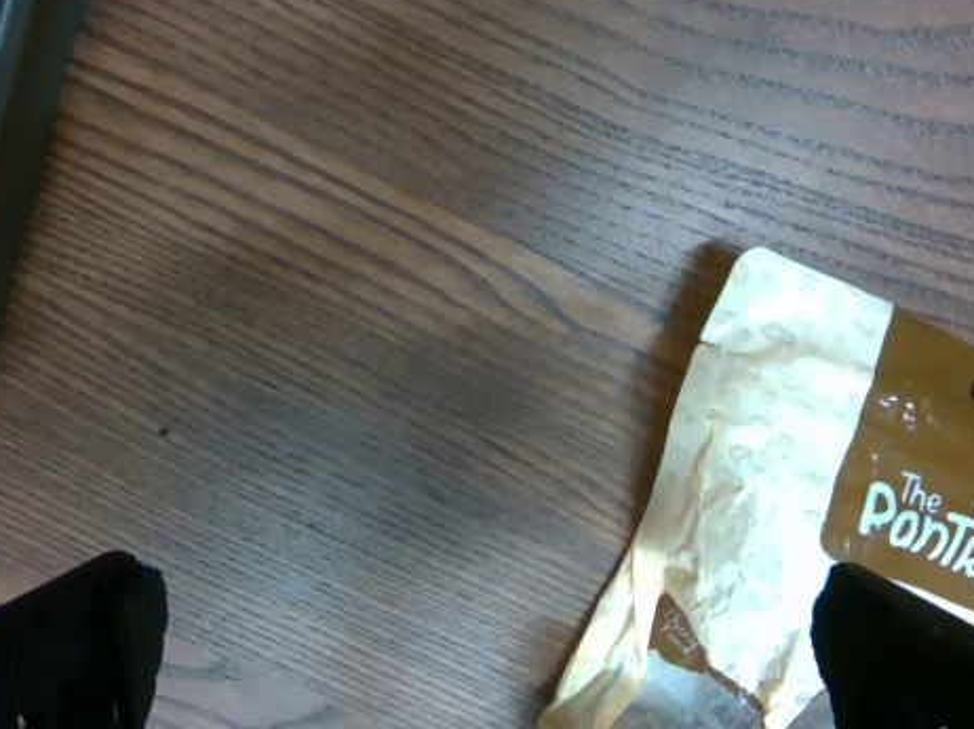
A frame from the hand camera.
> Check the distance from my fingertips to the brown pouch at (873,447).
0.128 metres.
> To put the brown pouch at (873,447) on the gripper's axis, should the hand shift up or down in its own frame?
Down.
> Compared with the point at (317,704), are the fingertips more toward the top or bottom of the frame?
Top.
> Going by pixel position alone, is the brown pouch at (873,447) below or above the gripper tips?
Above.
